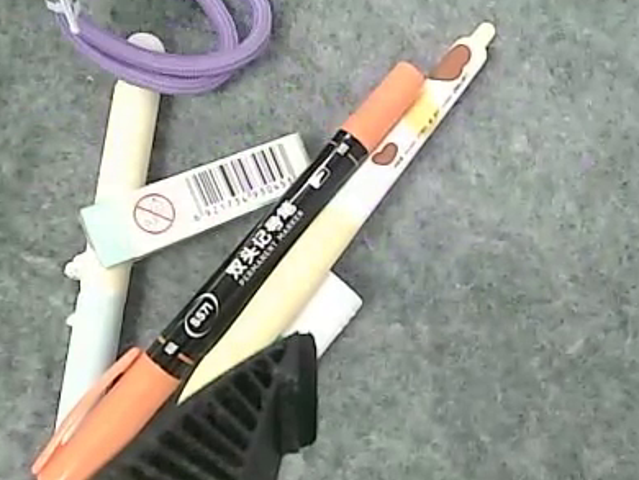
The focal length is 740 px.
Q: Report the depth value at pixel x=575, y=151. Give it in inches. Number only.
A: 9
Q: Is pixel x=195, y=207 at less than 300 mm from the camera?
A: yes
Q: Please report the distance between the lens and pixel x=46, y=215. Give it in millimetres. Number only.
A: 209
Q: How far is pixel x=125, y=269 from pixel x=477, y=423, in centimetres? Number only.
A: 11
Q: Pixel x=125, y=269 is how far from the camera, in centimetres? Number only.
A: 20
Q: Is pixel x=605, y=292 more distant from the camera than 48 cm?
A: no
